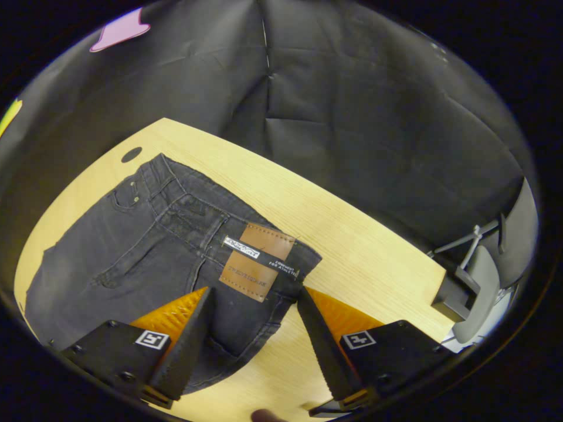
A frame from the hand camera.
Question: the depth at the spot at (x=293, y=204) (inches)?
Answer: 7.5

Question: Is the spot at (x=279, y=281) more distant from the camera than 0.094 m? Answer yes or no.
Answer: Yes

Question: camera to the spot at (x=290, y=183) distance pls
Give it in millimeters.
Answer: 210

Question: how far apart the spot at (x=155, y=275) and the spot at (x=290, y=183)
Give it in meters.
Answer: 0.175

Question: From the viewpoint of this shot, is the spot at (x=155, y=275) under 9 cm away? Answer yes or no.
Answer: No

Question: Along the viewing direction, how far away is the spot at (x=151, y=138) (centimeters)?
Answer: 29.8

